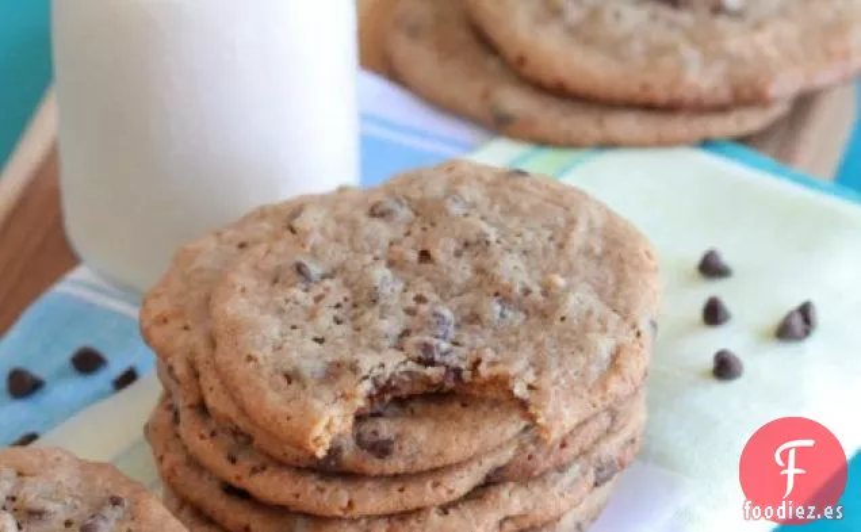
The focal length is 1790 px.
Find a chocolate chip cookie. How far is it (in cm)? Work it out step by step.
Location: (378, 489)
Endpoints: (207, 469), (642, 416)
Span in pixels = sqrt((642 - 207)^2 + (469 - 416)^2) = 438 px
True span ≈ 8.0 cm
Depth = focal length * true span / span in pixels = 1790 * 8.0 / 438 = 32.7 cm
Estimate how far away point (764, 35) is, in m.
0.469
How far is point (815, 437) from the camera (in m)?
0.371
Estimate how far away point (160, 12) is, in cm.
38.0
